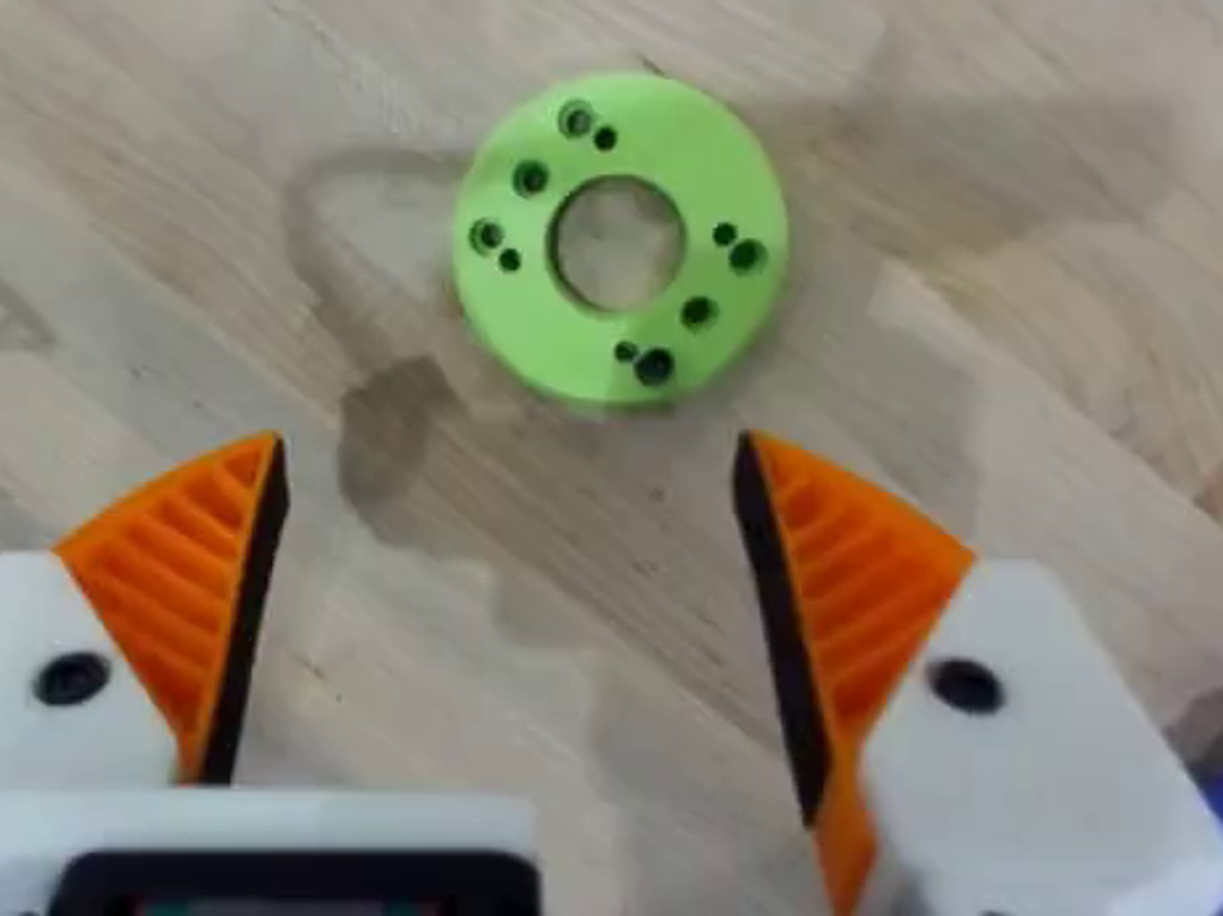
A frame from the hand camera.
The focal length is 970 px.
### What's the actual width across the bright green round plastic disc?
8.7 centimetres

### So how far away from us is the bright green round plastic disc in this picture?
25.1 centimetres

